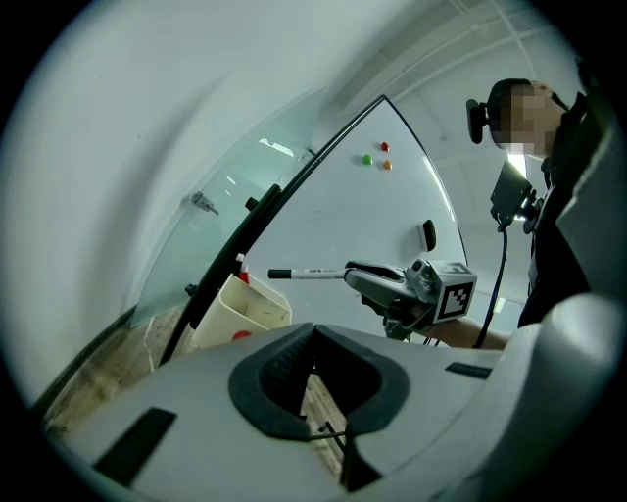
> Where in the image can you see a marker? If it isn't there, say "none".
(309,275)
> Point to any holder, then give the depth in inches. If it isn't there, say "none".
(245,312), 9 inches
